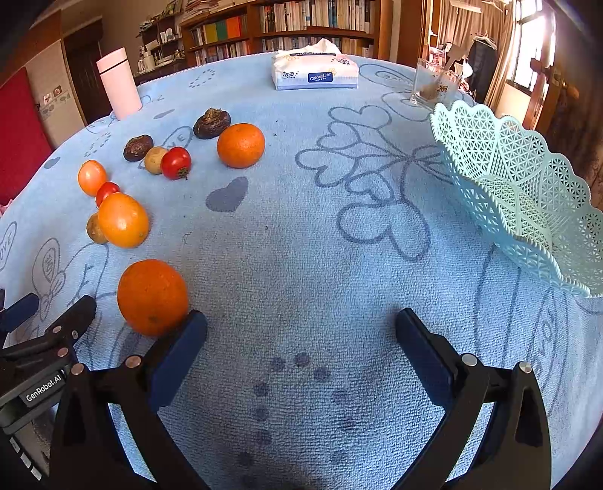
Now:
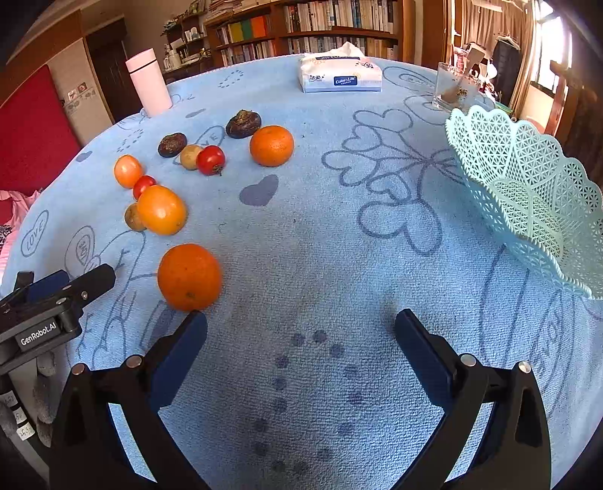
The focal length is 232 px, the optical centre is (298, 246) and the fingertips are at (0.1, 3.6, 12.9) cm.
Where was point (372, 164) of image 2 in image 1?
[351, 162]
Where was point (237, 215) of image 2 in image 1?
[204, 223]
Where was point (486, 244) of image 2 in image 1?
[476, 245]
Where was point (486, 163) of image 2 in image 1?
[470, 159]
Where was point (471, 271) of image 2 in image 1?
[463, 275]
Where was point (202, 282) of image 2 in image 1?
[165, 303]
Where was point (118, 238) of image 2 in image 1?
[82, 252]
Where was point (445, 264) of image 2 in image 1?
[435, 269]
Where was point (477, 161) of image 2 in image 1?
[461, 158]
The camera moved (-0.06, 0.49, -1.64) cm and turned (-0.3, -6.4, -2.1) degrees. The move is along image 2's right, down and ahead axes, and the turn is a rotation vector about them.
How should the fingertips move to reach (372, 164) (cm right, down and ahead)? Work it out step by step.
In image 1: (351, 162)
Lens distortion: too large to triangulate
Estimated depth ≈ 18.6 cm
Right of the camera ≈ 6.5 cm
Down from the camera ≈ -7.2 cm
From the fingertips = (right, down, depth) − fingertips = (6.5, -7.2, 18.6) − (0.1, 3.6, 12.9) = (6.4, -10.8, 5.7) cm
Between the fingers? no
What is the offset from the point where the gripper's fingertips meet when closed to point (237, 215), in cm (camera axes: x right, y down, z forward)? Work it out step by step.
In image 1: (204, 223)
Lens distortion: small
Corrected for the turn = (204, 223) rotated by (0.3, 6.4, 2.1) degrees = (234, 220)
Disparity in y = 220 − 215 = 5 px, too small to triangulate
Estimated depth ≈ 16.9 cm
Right of the camera ≈ -4.6 cm
Down from the camera ≈ -2.4 cm
From the fingertips = (right, down, depth) − fingertips = (-4.6, -2.4, 16.9) − (0.1, 3.6, 12.9) = (-4.7, -6.0, 4.0) cm
Between the fingers? no
